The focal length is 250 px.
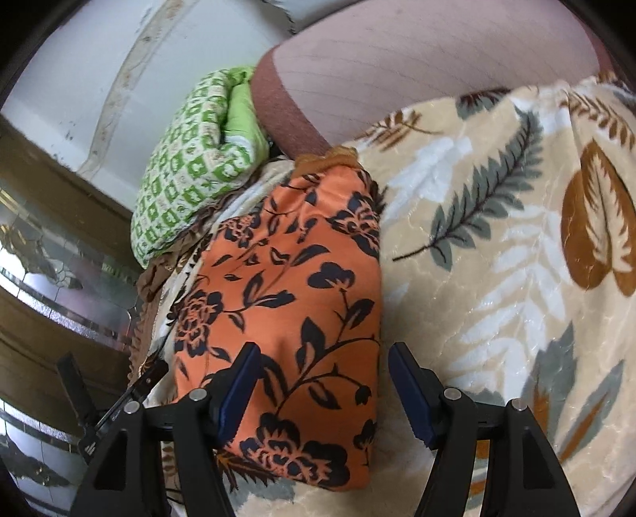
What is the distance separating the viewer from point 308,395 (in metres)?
0.130

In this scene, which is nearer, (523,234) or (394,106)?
(523,234)

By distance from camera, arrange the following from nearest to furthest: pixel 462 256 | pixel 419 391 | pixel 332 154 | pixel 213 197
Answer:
pixel 419 391 < pixel 462 256 < pixel 332 154 < pixel 213 197

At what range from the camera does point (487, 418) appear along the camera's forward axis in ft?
0.200

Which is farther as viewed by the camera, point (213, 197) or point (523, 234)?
point (213, 197)

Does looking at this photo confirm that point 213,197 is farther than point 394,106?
Yes

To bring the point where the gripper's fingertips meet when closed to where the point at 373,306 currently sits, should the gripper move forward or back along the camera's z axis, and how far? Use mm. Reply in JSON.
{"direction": "forward", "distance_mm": 36}

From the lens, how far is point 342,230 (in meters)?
0.196

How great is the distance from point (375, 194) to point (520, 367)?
0.699ft

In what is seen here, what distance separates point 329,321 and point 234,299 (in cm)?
9.6

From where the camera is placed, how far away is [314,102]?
31.7 centimetres

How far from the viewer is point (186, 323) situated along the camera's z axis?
21.2cm

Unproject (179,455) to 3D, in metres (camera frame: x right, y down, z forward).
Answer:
(-0.041, 0.050, 0.048)

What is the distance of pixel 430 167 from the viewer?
21.6 centimetres

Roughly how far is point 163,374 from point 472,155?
0.407 m

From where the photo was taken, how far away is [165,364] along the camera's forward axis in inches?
9.18

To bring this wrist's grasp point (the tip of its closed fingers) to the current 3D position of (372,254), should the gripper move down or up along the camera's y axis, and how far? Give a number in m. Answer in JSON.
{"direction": "up", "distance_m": 0.056}

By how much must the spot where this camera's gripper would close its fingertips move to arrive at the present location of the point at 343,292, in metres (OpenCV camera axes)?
(0.013, -0.028, 0.030)

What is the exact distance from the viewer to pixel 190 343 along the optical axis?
19.9cm

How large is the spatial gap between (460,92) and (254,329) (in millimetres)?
408

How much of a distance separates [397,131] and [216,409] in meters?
0.338

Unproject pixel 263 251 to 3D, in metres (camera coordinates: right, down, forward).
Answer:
(-0.057, -0.027, 0.234)

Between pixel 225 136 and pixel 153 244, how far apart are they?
12.41 inches

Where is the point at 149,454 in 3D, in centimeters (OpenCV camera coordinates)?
(-5.7, 5.8, 5.0)

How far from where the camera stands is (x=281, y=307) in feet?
0.549

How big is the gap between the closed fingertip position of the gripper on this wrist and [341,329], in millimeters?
22

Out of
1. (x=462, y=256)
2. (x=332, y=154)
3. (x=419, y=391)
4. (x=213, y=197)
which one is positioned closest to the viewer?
(x=419, y=391)
